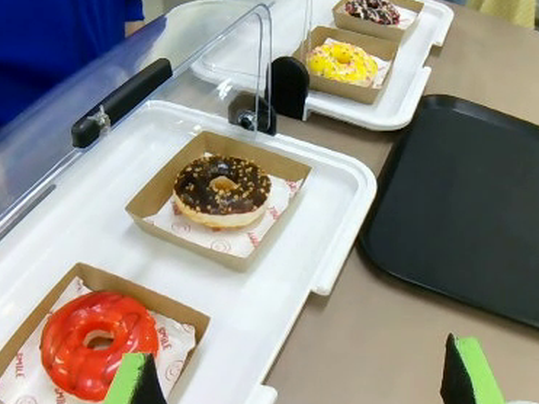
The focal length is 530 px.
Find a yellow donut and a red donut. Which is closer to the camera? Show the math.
Yellow donut: pixel (346, 63), depth ≈ 68.4 cm
Red donut: pixel (79, 368), depth ≈ 35.3 cm
Comparison: 35.3 < 68.4
Answer: red donut
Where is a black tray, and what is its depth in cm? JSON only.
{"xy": [483, 218], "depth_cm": 53.0}
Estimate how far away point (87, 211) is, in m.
0.509
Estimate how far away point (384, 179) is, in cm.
56.5
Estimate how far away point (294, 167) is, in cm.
54.7
